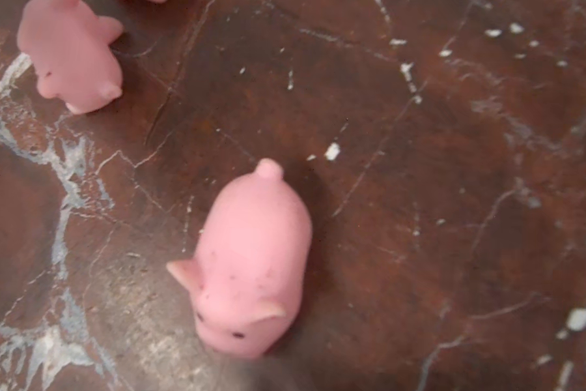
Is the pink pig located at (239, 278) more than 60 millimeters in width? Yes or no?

no

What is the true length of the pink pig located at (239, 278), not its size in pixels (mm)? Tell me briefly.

The longest visible dimension of the pink pig located at (239, 278) is 44 millimeters.

